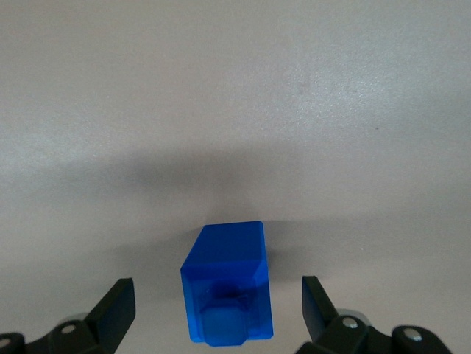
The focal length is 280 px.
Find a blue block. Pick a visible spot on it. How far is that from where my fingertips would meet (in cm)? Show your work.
Where the fingertips would meet: pixel (221, 275), depth ~ 15.5 cm
Blue block: pixel (224, 269), depth ~ 15.0 cm
Ahead = object depth - fingertip depth = 15.0 - 15.5 = -0.5 cm
Right of the fingertips ~ 0.2 cm
Down from the fingertips ~ -0.4 cm
Distance = sqrt(ahead**2 + right**2 + down**2) = sqrt((-0.5)**2 + 0.2**2 + (-0.4)**2) = 0.7 cm
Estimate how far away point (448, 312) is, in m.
0.219
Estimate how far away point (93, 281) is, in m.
0.228
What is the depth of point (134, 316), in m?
0.140
